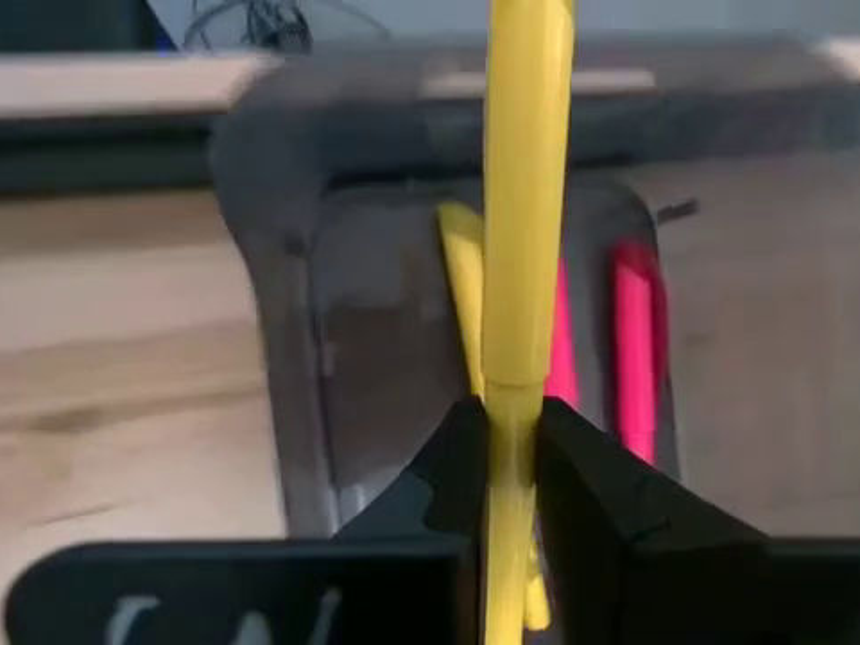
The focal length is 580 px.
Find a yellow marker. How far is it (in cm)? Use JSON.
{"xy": [531, 29], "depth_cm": 6.9}
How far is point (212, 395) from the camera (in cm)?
17.7
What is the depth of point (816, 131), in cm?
19.7
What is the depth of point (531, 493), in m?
0.096
